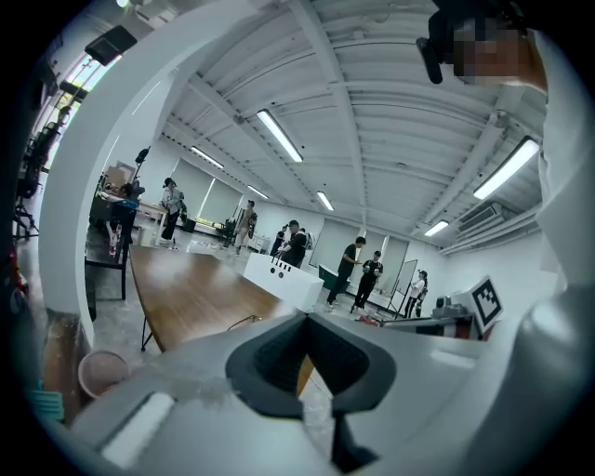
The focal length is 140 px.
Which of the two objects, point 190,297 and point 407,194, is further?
point 407,194

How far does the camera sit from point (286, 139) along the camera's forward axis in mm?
1911

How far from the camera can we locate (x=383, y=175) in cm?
233.5

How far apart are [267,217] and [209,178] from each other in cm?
254.5

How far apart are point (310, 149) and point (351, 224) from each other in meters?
2.910

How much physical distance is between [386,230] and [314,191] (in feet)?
8.715

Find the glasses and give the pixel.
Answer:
(244, 322)

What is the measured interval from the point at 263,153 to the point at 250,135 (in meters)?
0.887

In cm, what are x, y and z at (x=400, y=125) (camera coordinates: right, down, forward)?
(125.0, -147.5, 127.2)

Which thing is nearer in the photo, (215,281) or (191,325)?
(191,325)

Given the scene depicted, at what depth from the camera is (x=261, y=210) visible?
5498 mm

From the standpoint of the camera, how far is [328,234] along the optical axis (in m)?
4.778

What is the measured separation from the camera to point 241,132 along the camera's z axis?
8.033ft

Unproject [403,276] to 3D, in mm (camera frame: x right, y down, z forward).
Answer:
(2614, 907, 3105)

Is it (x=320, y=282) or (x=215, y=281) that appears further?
(x=320, y=282)

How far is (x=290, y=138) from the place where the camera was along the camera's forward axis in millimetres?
2276

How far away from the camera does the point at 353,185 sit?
10.193 ft

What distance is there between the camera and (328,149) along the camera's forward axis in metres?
2.283
